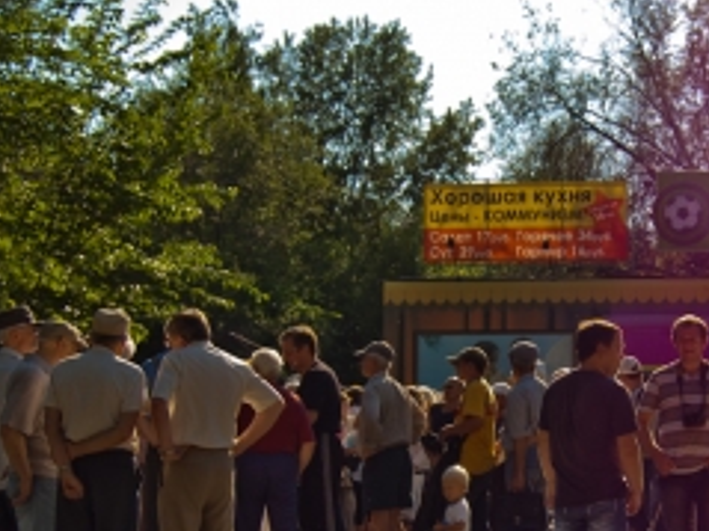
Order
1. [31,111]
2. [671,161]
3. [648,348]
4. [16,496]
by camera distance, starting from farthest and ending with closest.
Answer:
[671,161] → [648,348] → [31,111] → [16,496]

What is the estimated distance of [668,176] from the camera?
3731cm

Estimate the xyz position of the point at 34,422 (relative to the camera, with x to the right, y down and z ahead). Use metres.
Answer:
(-1.76, 0.87, 10.52)

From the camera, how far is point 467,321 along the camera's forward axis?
3643 centimetres

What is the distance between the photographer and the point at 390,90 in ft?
245

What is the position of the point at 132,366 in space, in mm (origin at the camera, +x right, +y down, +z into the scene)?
(-1147, 526, 9850)

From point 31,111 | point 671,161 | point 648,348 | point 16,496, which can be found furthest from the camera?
point 671,161

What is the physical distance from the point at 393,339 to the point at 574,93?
2103 centimetres

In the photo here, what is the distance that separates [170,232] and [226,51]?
18.7 meters

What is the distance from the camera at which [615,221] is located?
3890 centimetres

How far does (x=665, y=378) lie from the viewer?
38.7ft

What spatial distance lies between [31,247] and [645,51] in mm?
38933

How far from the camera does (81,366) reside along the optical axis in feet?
32.7

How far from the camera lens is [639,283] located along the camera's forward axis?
117 ft

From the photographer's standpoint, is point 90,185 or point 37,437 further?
point 90,185

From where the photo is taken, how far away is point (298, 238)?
55288mm

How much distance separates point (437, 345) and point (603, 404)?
26552mm

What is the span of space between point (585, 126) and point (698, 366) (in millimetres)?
44455

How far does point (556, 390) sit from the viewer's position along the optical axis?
1016 cm

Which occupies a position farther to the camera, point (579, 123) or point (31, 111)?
point (579, 123)

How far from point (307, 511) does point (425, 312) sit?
74.7 feet

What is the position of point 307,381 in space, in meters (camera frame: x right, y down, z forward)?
(-0.35, 0.85, 13.90)
